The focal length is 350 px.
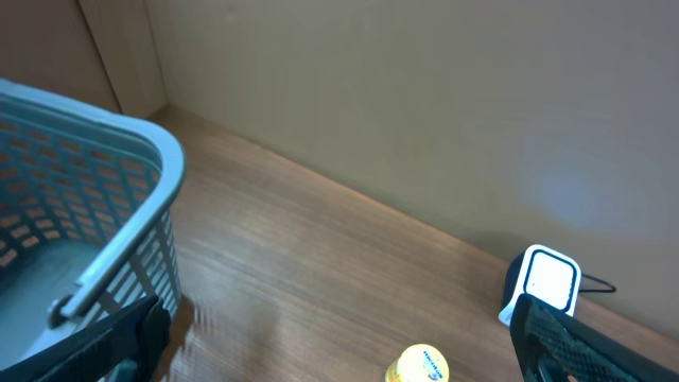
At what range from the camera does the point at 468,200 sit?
601 millimetres

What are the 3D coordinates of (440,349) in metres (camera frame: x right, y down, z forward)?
(0.150, 0.235, 0.510)

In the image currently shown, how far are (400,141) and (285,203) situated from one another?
237mm

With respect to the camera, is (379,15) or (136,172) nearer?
(136,172)

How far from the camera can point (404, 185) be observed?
64.0 cm

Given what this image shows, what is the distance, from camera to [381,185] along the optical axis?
665mm

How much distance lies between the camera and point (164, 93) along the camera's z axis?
0.74 meters

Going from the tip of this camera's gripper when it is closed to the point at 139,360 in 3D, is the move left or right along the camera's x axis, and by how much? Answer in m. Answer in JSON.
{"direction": "left", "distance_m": 0.048}

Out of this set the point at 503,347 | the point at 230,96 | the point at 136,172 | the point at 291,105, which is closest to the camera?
the point at 136,172

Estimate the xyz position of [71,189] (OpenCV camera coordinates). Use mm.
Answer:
(-319, -3, 404)

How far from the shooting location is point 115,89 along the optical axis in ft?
2.08

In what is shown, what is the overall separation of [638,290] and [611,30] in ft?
1.46

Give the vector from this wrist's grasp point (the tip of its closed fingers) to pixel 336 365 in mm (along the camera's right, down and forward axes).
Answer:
(-3, 207, 379)

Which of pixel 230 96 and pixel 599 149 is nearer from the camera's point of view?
pixel 599 149

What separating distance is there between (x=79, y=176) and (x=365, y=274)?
1.362 feet

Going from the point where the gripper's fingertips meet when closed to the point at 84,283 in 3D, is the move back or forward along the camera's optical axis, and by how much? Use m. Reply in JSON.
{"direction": "forward", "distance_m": 0.125}

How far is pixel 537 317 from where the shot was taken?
8.2 cm

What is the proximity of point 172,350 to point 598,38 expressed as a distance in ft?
2.11

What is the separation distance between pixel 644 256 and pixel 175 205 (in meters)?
0.77

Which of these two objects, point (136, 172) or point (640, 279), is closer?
point (136, 172)

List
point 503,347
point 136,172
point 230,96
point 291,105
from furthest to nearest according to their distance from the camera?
point 230,96, point 291,105, point 503,347, point 136,172

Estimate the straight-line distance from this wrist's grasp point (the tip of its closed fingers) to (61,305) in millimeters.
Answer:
208

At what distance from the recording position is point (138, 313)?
0.273 ft

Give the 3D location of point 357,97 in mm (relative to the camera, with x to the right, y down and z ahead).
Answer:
(28, -154, 560)

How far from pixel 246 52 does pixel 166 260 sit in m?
0.39

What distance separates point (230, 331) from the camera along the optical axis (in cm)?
48.2

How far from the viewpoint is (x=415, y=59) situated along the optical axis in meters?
0.48
